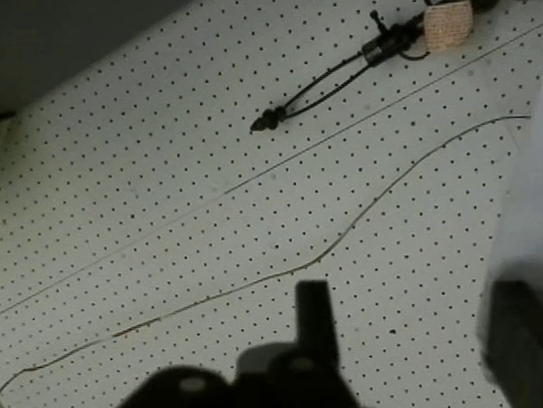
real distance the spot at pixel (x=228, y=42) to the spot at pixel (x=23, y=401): 62 cm
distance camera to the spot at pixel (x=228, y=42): 92 cm
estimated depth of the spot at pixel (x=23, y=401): 110 cm
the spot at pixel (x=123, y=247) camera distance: 100 cm
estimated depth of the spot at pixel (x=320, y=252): 94 cm
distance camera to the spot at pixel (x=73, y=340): 105 cm
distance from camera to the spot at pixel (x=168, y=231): 98 cm
